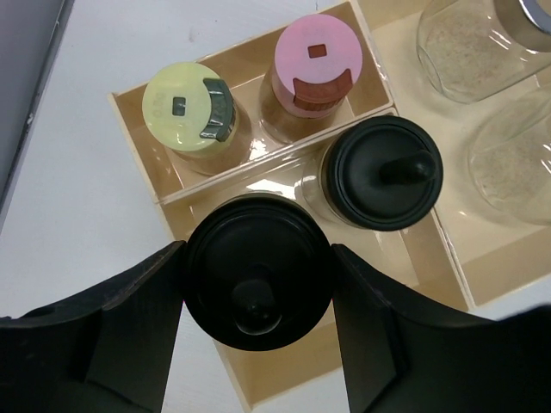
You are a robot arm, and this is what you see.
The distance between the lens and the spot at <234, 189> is 282 mm.
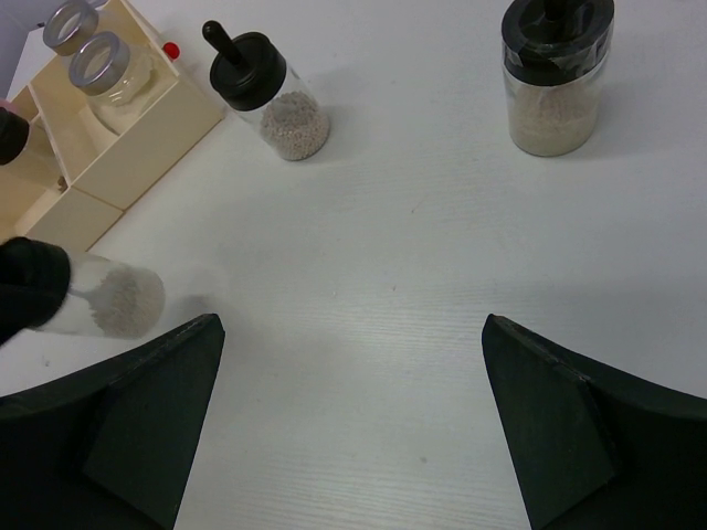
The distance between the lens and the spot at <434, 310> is 339 mm.
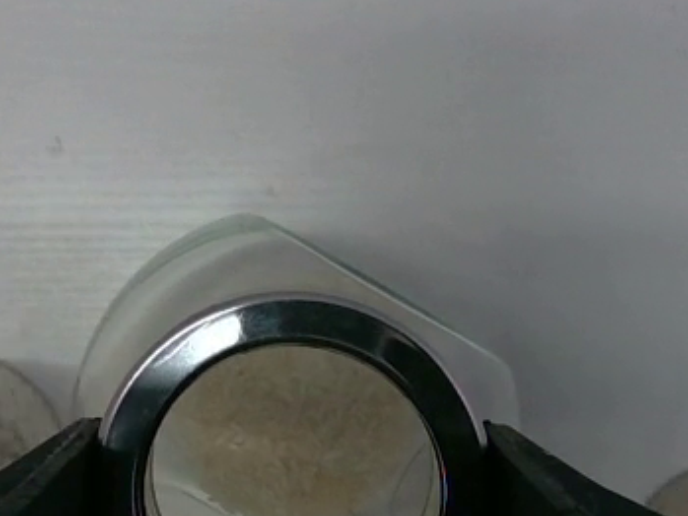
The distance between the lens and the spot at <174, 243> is 231 mm.
